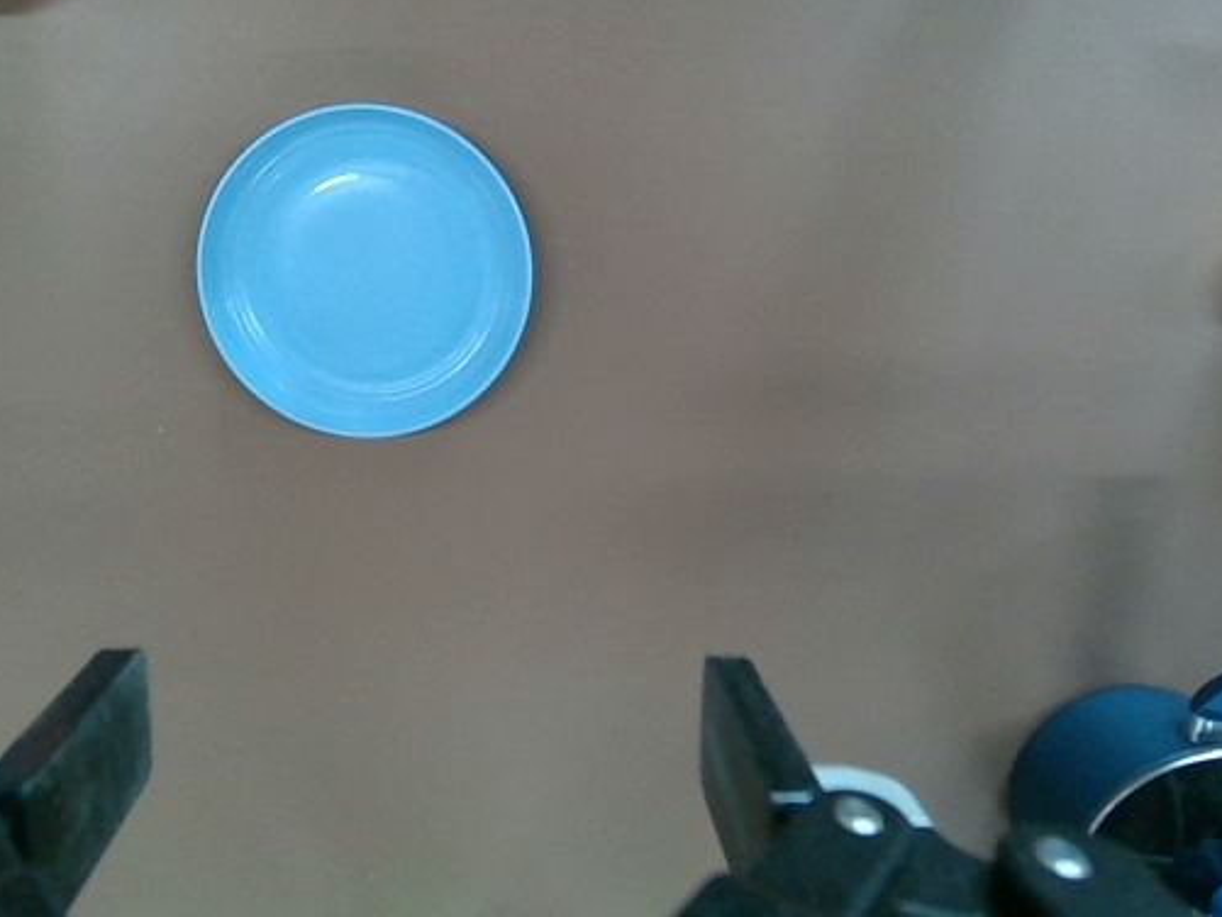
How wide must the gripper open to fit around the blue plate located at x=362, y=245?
Maybe 19.9 centimeters.
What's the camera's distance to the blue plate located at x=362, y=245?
57.3 centimeters or so.
